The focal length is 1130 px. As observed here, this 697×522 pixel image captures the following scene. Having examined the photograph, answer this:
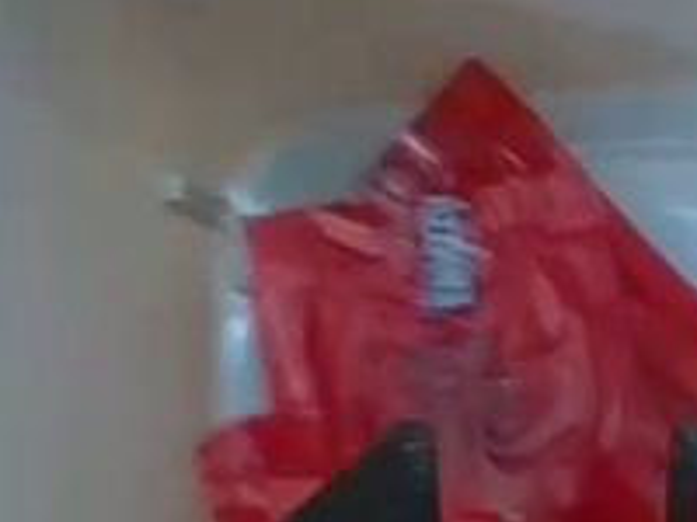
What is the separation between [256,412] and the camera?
0.188 m

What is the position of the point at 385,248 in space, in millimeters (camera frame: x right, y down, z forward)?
(6, -2, 174)

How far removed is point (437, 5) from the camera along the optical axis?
15.7 cm

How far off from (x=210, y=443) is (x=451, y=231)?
0.168ft

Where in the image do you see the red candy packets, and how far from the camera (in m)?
[527, 388], 0.167 m

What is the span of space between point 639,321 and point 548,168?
28 mm

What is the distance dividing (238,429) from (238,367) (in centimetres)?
1.5

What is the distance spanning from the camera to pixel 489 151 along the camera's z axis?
0.574ft

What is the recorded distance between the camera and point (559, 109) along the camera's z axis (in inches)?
7.20

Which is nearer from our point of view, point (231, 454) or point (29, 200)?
point (29, 200)

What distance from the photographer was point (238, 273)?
19.4 cm

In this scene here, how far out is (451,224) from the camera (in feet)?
0.570

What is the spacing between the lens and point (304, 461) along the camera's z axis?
6.79 inches

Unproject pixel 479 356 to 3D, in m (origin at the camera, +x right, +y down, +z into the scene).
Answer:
(0.020, 0.014, 0.169)

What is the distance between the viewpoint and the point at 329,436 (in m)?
0.171
